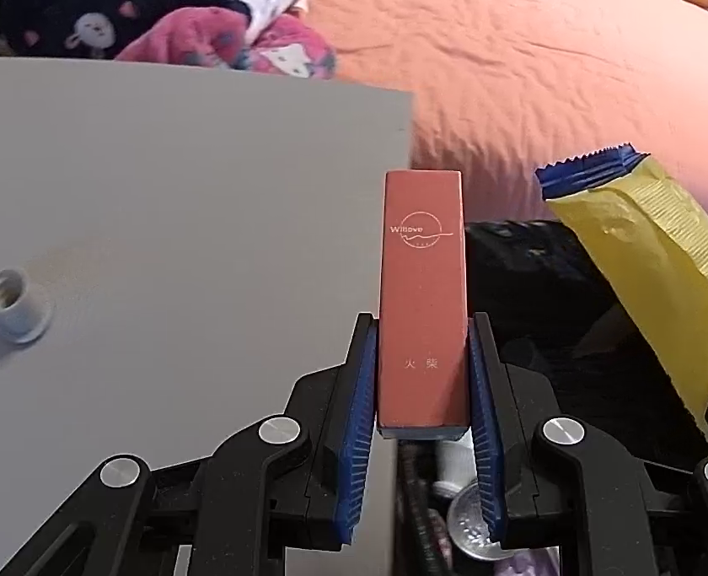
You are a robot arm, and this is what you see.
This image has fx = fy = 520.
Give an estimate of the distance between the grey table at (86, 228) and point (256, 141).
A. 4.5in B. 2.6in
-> A
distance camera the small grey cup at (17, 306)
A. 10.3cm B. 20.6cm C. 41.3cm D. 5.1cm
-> B
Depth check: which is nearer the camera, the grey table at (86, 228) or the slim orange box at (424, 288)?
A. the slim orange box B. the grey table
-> A
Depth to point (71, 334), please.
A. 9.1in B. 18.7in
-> A
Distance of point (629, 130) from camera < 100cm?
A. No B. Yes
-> B
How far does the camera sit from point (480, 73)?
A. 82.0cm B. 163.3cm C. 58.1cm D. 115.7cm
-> A
